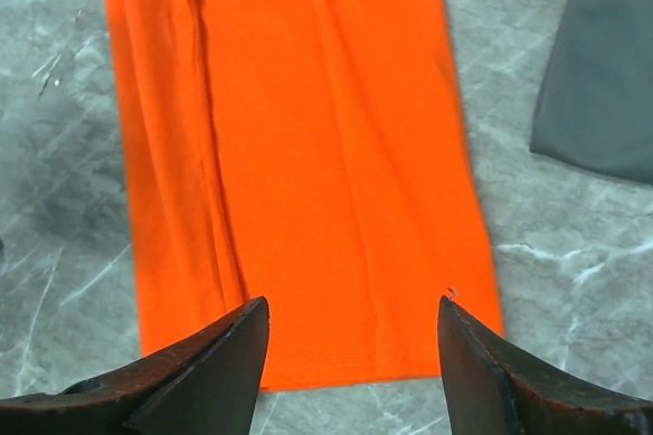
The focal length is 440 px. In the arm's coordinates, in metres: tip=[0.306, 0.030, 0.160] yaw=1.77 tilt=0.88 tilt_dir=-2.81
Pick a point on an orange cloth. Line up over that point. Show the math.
Orange cloth: at (299, 176)
Where the gripper would land: (397, 282)
Offset right in the picture ≈ -0.069 m
Offset up in the picture ≈ 0.073 m
Picture right, in the arm's axes = (cos(yaw), sin(yaw)) = (cos(1.77), sin(1.77)) = (-0.198, 0.980)
Picture up, in the arm's axes = (-sin(yaw), cos(yaw)) = (-0.980, -0.198)
Move = offset right · picture right + offset up · picture up = -0.069 · (-0.198, 0.980) + 0.073 · (-0.980, -0.198) = (-0.058, -0.082) m
Target = tip + move = (0.306, 0.030) + (-0.058, -0.082) = (0.248, -0.052) m
Length of the move = √((-0.058)² + (-0.082)²) = 0.100 m
Already lined up (within 0.02 m)? 0.100 ≥ 0.02, so no
